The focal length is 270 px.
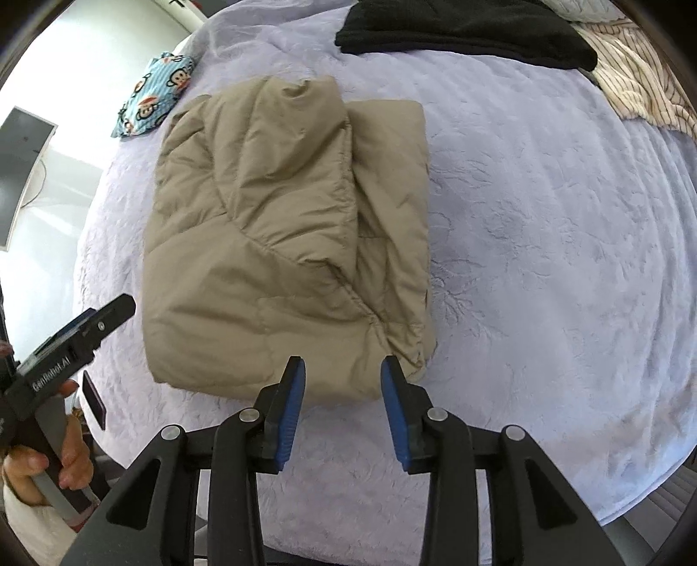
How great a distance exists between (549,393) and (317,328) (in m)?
0.207

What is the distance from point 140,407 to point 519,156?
60.7 cm

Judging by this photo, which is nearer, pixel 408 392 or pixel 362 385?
pixel 408 392

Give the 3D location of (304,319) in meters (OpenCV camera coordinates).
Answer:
(-0.024, 0.016, 0.172)

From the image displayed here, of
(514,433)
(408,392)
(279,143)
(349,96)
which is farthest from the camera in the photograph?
(349,96)

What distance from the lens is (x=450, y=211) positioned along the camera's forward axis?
0.223 m

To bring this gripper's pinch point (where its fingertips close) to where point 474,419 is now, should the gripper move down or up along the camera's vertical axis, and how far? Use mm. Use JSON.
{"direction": "down", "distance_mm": 67}

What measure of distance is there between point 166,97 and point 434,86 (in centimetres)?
64.4

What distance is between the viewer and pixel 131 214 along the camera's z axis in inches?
15.76

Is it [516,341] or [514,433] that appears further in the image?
[516,341]

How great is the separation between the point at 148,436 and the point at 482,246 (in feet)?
1.644

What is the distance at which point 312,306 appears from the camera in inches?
6.71

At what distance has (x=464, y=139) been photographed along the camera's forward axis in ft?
0.749

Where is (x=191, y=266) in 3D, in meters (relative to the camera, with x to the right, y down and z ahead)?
(-0.112, -0.021, 0.176)

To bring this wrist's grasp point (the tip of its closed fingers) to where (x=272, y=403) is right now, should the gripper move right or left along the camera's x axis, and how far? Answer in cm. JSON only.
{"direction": "left", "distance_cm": 2.5}

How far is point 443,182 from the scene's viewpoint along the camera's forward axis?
0.229m

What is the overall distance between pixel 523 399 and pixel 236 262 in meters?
0.252

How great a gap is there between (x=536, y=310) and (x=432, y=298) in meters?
0.098

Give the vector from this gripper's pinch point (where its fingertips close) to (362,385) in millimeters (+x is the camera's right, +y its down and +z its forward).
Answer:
(11, 19, 30)

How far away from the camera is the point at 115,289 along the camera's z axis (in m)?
0.377

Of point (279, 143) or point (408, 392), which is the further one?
point (279, 143)

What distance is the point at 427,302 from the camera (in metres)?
0.174

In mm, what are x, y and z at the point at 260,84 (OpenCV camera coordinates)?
(-64, -166, 156)

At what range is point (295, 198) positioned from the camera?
0.169m

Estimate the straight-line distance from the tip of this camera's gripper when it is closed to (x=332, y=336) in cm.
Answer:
4.3

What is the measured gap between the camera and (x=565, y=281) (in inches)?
7.19

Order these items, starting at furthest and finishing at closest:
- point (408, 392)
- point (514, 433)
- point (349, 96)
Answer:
1. point (349, 96)
2. point (408, 392)
3. point (514, 433)
